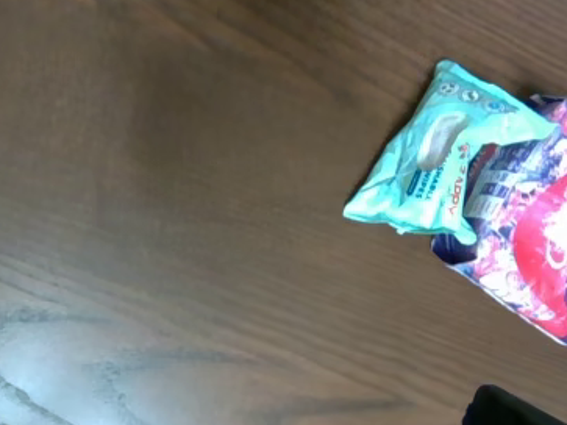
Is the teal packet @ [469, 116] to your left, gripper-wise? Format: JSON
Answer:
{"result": false}
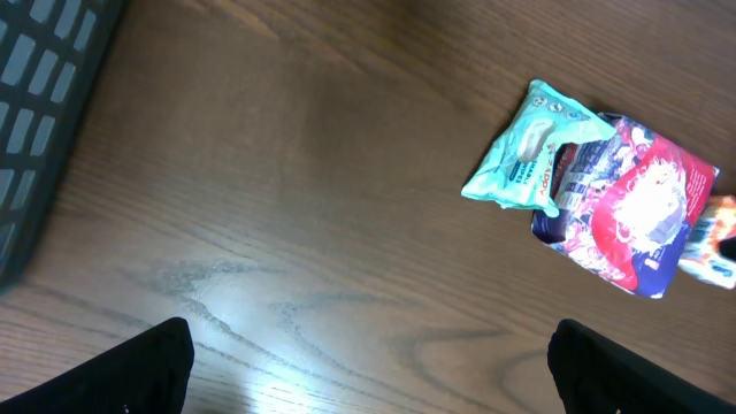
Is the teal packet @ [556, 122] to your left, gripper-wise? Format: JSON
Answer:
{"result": false}
